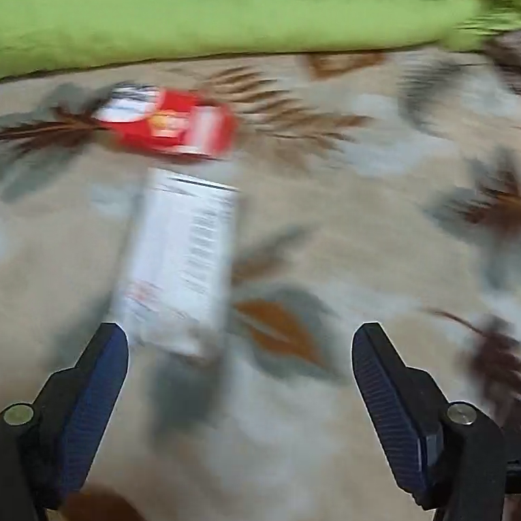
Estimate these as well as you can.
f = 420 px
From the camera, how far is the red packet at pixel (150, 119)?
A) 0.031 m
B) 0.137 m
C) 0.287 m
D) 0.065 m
C
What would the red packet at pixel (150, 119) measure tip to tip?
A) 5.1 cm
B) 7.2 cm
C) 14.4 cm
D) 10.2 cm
D
